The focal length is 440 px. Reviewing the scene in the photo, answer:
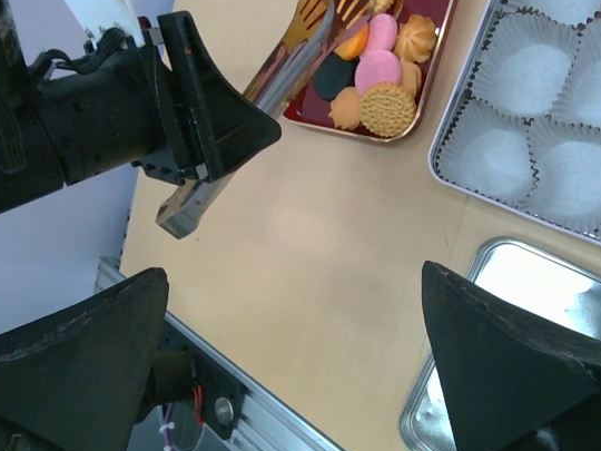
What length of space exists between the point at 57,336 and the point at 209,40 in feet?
1.834

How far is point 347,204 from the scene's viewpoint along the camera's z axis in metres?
0.413

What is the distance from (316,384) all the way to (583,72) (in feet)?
1.106

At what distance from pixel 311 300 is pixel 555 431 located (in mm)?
371

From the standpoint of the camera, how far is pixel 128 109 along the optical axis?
0.794 feet

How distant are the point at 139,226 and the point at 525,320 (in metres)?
0.644

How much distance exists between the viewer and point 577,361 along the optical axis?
0.217ft

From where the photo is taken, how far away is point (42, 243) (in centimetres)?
66.1

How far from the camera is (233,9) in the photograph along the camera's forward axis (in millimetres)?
546

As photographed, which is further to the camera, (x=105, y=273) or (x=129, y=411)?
(x=105, y=273)

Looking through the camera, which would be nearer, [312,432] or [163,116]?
[163,116]

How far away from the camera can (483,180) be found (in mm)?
319

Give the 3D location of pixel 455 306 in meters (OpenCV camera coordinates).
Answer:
(0.040, 0.021, 0.114)

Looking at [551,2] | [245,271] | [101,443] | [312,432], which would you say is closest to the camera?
[101,443]

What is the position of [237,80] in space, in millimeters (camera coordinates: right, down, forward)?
(-76, -175, 531)

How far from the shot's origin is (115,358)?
0.110 metres

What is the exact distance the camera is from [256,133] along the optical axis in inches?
12.43

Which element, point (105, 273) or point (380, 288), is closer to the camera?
point (380, 288)

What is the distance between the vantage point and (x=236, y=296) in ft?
1.674

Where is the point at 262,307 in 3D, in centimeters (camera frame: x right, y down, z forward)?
(-4.2, 8.9, 48.1)

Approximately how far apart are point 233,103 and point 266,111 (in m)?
0.033

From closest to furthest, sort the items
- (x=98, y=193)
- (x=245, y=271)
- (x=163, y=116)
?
(x=163, y=116) < (x=245, y=271) < (x=98, y=193)

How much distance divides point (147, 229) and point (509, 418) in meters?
0.626
